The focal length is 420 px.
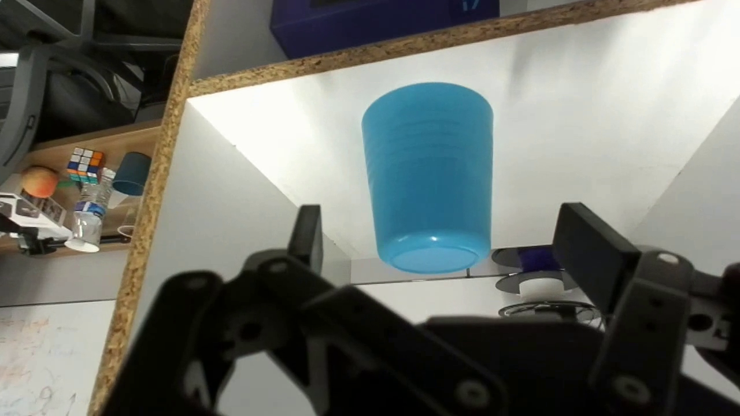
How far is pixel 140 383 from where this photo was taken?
0.244 feet

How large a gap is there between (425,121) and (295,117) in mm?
82

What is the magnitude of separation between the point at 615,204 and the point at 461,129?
19.1 cm

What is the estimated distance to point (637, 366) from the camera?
73mm

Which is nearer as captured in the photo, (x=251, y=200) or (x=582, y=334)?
(x=582, y=334)

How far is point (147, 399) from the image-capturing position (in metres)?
0.072

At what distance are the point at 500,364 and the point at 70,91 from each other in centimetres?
114.0

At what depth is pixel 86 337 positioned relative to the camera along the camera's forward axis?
1.367 m

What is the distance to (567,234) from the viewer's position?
0.488ft

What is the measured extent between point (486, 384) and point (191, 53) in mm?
263

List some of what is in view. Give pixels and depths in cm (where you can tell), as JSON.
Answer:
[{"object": "puzzle cube", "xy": [85, 164], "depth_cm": 90.2}, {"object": "peach-coloured ball", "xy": [39, 182], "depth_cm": 95.2}, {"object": "plastic bottle", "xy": [88, 225]}, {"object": "desk", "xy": [110, 141], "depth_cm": 89.2}, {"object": "dark tumbler", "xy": [133, 173], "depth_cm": 92.1}]

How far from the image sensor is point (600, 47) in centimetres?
20.2

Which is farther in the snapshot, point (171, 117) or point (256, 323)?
point (171, 117)

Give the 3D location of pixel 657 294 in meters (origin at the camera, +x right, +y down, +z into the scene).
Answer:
(0.061, 0.018, 0.089)

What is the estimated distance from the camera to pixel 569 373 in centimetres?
8.0

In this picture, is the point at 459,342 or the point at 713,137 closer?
the point at 459,342

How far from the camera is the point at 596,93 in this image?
229mm

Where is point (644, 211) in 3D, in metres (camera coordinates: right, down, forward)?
(0.225, 0.001, 0.347)
